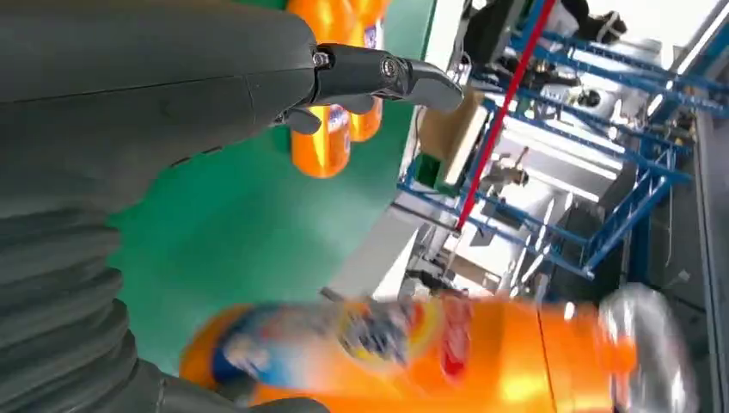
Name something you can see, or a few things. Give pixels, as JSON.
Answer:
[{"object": "held bottle", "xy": [430, 353]}]

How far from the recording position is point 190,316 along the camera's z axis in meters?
0.481

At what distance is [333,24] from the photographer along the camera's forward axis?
1.274 ft

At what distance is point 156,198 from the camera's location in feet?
1.135
